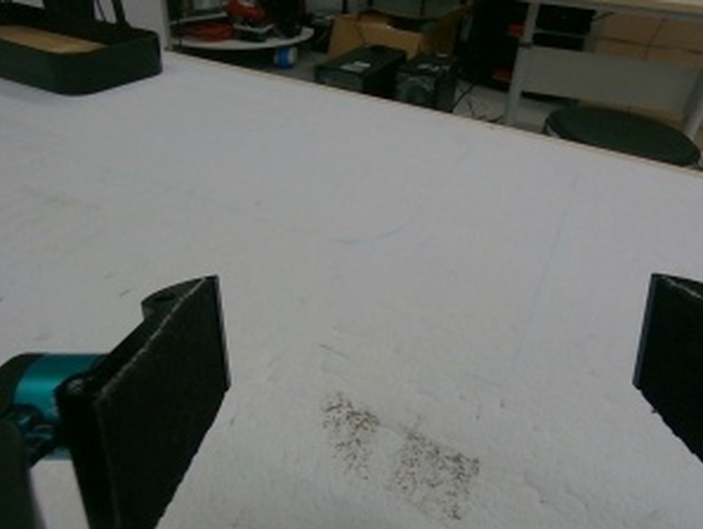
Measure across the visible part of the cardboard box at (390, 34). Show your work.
Real size ≈ 64.2 cm
Edges: (330, 38), (455, 31)
Size in the image = √((455 − 330)² + (38 − 31)²) = 125 px
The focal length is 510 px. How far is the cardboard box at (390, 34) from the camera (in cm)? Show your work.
Depth = focal length × real size ÷ size in the image = 510 × 64.2 ÷ 125 = 261.9 cm
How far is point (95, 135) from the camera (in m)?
0.319
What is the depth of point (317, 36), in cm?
309.0
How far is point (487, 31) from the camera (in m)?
2.621
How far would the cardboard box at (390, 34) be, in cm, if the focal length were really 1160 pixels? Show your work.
Depth = focal length × real size ÷ size in the image = 1160 × 64.2 ÷ 125 = 595.8 cm
